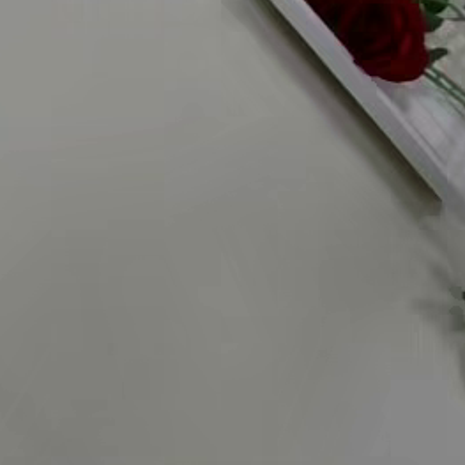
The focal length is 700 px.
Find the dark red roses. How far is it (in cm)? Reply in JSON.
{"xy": [368, 6], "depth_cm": 67.1}
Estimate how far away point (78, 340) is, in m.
0.42
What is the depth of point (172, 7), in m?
0.61
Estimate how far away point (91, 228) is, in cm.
46.4
